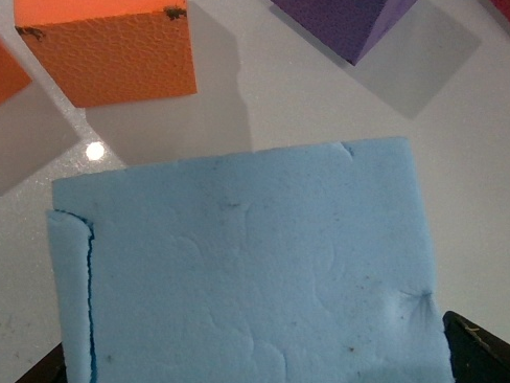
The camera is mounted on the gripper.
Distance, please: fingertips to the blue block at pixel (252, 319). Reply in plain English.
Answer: Distance from the claw tips to the blue block at pixel (252, 319) is estimated at 1.3in.
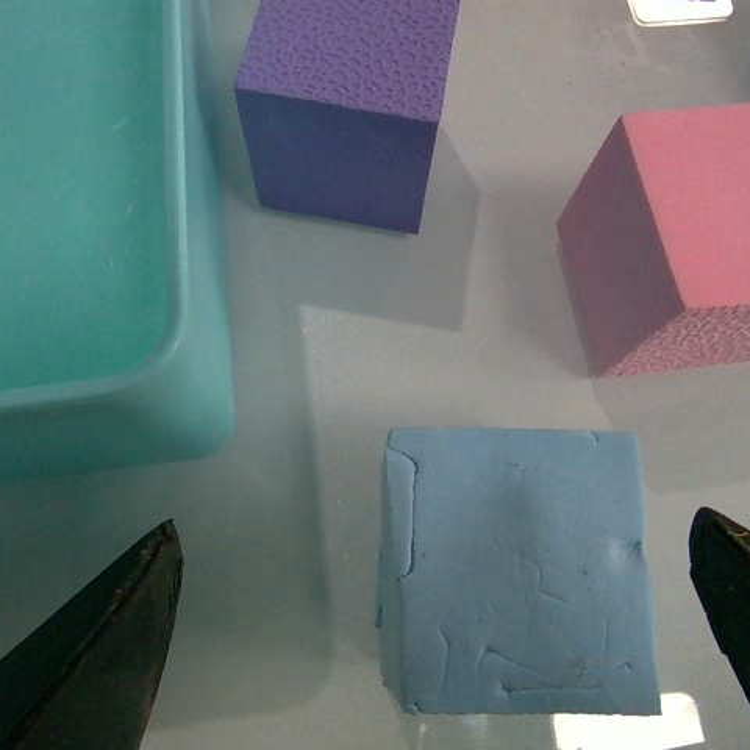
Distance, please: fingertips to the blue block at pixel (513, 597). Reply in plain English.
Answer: Distance from the claw tips to the blue block at pixel (513, 597) is estimated at 1.8in.
